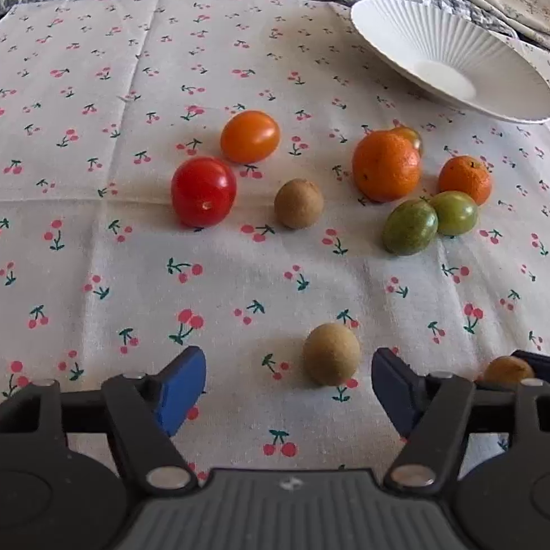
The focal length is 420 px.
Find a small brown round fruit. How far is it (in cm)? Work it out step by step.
Pixel: (332, 355)
Opposite edges: (331, 322), (331, 386)
Size in the image = 386 - 322 = 64 px
Physical size ≈ 2.9 cm
Distance = focal length × physical size / size in the image = 420 × 2.9 / 64 = 19.0 cm
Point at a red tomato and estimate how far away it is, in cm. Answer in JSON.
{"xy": [203, 192], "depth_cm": 20.2}
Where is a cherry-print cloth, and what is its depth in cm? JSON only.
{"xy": [72, 217], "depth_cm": 20.8}
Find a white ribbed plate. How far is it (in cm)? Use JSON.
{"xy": [450, 57], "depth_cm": 38.4}
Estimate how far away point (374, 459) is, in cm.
16.7
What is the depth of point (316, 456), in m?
0.165
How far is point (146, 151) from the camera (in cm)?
24.6
